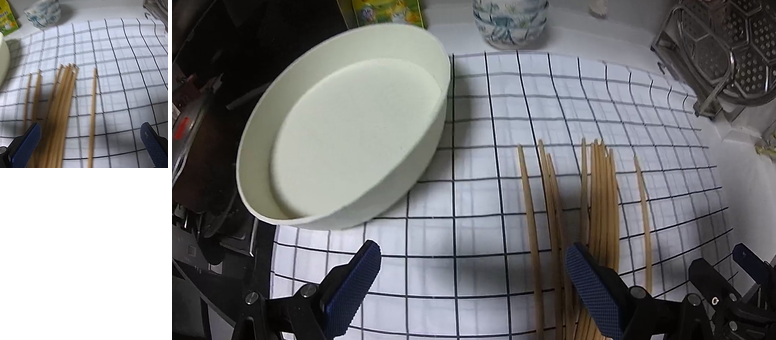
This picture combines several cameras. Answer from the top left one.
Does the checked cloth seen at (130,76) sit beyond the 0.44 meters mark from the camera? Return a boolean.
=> false
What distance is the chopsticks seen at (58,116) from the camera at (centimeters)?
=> 22.3 centimeters
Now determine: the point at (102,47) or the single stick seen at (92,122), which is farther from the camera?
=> the point at (102,47)
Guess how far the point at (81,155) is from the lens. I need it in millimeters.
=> 185 millimeters
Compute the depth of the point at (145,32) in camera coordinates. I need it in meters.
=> 0.303 meters
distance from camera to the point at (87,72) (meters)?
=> 0.270 meters
